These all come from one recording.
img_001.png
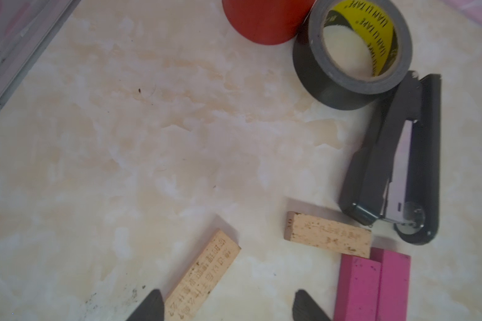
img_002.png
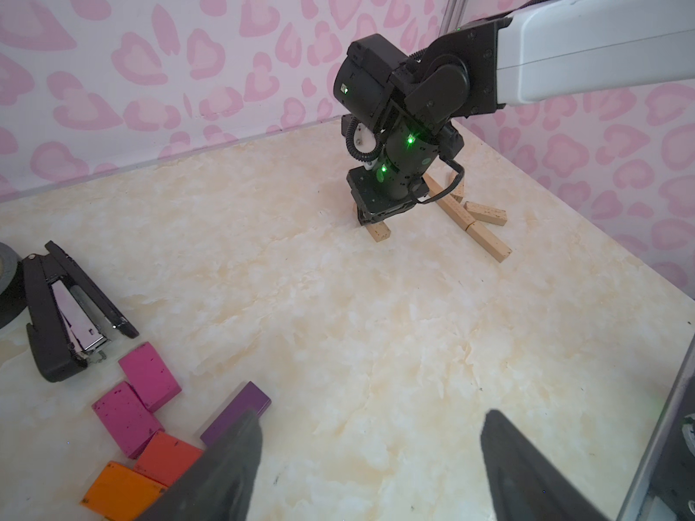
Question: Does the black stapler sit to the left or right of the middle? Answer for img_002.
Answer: Left

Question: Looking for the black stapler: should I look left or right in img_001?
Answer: Right

